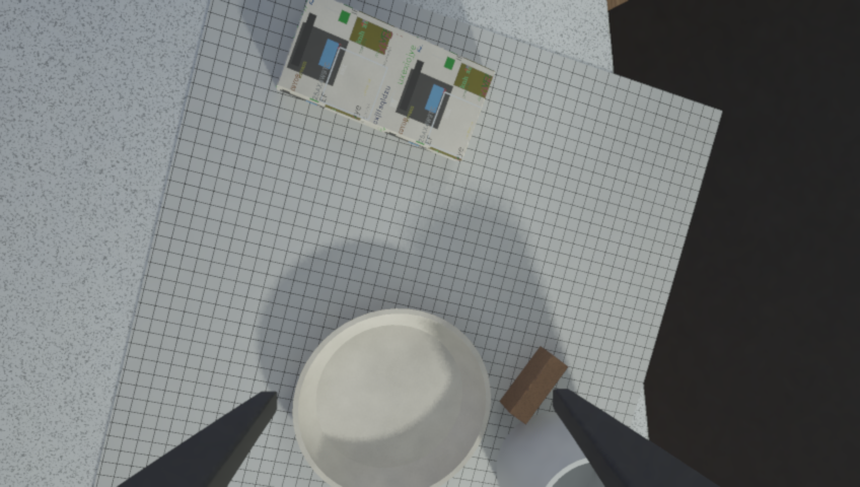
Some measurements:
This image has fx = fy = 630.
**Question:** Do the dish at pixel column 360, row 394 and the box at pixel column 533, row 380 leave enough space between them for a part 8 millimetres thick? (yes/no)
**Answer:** Yes

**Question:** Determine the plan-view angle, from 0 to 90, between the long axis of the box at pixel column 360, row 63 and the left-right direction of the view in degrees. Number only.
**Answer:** 21

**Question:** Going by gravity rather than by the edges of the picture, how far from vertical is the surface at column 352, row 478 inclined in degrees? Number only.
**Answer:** 34

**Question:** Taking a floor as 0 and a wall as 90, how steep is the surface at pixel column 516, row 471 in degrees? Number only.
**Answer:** 90

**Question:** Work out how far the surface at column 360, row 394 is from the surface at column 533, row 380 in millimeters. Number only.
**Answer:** 123

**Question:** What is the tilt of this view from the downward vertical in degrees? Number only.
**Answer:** 14

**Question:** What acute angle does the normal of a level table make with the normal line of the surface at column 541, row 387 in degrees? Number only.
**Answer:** 0

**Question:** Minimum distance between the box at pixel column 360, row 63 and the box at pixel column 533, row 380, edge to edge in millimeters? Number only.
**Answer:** 151

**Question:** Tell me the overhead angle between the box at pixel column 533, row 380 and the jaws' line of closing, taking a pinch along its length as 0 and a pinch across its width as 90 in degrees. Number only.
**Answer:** 52

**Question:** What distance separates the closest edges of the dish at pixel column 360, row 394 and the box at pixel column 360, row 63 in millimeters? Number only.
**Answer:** 105

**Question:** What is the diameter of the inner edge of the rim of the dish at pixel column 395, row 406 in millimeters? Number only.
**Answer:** 129

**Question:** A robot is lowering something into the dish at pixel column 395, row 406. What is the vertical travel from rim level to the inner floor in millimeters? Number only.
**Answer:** 19

